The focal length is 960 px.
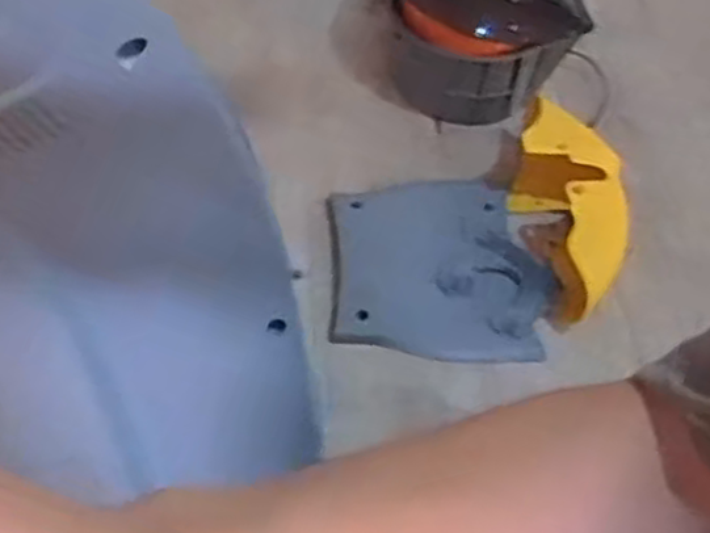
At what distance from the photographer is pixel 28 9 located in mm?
357

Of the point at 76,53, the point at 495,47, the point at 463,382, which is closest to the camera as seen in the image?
the point at 76,53

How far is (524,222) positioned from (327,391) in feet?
1.305

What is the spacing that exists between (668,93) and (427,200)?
50.9 centimetres

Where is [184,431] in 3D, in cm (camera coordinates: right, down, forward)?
(-10.8, 10.5, 61.2)

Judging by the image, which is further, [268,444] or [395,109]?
[395,109]

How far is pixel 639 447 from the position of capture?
378 mm

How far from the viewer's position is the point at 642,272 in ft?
4.200

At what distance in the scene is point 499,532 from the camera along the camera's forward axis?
0.339 m

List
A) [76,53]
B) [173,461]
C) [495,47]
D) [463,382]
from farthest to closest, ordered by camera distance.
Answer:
[495,47] > [463,382] > [173,461] > [76,53]

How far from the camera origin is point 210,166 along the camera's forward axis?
48.6 centimetres

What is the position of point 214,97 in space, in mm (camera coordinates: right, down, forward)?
(-68, -81, 464)

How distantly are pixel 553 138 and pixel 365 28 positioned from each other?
1.588ft

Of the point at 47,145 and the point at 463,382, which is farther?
the point at 463,382

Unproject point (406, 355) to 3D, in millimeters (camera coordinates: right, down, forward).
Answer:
(62, 108, 1172)

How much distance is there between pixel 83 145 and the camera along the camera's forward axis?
0.431 m

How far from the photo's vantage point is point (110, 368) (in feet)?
1.836

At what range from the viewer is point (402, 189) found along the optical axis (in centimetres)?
133.8

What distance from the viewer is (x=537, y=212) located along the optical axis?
1366 mm

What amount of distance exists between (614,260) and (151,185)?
33.62 inches

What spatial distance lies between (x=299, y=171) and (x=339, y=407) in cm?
41.3

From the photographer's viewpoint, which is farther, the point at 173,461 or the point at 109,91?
the point at 173,461

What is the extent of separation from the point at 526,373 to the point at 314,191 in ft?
1.422
